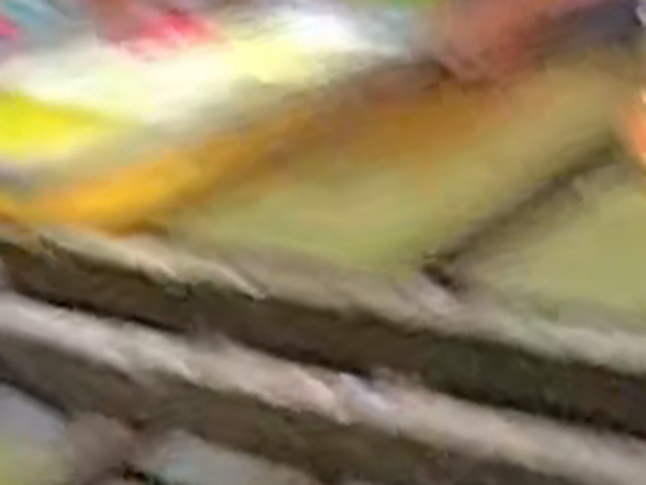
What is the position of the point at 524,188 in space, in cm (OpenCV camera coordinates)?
(22.7, -6.1, 201.6)

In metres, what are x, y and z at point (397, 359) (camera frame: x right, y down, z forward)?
(0.061, 0.094, 1.460)

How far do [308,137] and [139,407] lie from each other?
61.7cm

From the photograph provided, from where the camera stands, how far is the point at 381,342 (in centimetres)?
147.8

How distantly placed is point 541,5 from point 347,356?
1.030 meters

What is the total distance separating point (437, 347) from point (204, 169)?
1.973 feet

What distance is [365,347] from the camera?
1.478 metres

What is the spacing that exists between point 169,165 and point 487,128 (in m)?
0.362

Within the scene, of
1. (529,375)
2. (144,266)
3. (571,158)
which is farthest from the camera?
(571,158)

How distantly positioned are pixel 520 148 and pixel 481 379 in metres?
0.654

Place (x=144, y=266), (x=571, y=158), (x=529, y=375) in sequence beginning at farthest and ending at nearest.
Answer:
1. (x=571, y=158)
2. (x=144, y=266)
3. (x=529, y=375)

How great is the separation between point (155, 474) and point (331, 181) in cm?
63.1

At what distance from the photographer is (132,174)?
76.81 inches

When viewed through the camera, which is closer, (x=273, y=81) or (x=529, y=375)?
(x=529, y=375)

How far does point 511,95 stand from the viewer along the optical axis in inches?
80.97

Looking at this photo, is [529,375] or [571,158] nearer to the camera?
[529,375]

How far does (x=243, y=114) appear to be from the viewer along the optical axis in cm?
204.6

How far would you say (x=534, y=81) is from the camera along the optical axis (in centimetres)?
205.0

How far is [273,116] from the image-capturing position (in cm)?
204.5

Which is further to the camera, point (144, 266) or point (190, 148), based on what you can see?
point (190, 148)

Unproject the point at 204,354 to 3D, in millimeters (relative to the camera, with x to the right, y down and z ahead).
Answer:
(-92, 87, 1420)

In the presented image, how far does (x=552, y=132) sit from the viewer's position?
6.615 ft

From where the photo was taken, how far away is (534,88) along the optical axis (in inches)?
80.58
